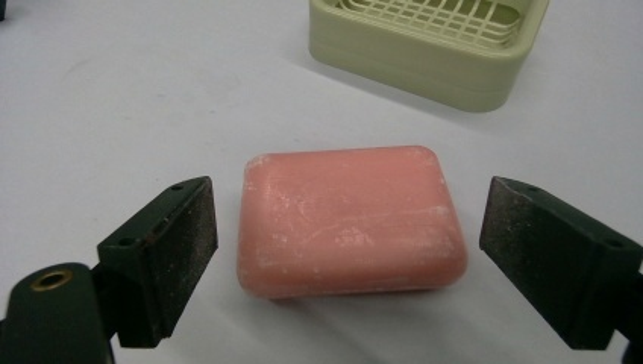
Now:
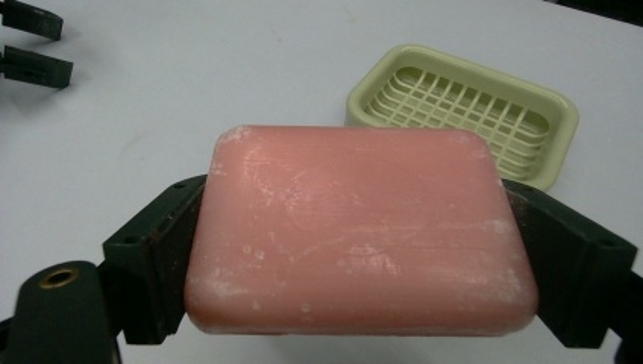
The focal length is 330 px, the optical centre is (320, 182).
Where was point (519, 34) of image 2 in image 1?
out of view
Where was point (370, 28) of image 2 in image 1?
out of view
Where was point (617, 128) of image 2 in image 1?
[589, 23]
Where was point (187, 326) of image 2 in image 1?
hidden
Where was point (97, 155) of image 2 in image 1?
[37, 80]
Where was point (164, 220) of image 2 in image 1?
on the gripper
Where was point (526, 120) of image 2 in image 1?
[498, 13]
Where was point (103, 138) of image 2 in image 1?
[44, 65]
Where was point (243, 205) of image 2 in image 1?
moved
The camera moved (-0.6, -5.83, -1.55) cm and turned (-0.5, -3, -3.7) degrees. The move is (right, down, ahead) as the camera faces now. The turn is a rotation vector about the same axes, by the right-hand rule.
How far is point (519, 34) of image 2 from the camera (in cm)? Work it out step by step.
In image 1: out of view, so can't triangulate
Estimated depth ≈ 28.4 cm
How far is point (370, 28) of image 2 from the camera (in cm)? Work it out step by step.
In image 1: out of view, so can't triangulate
Estimated depth ≈ 29.9 cm
